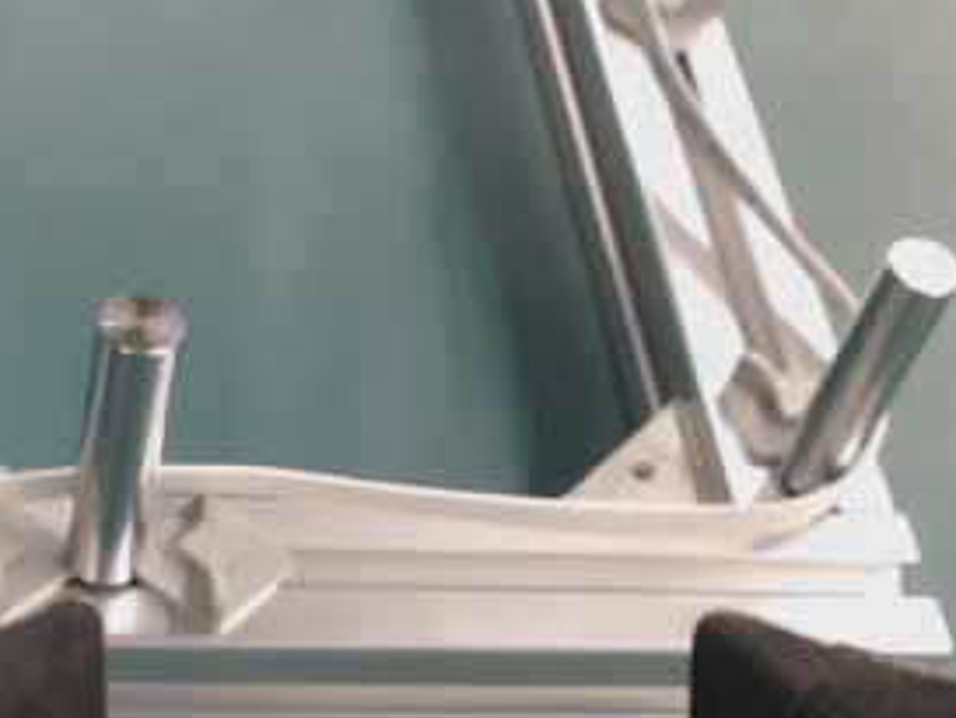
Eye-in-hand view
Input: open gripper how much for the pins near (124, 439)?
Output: 0.012 m
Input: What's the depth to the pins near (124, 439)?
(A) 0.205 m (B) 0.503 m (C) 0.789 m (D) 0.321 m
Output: (D) 0.321 m
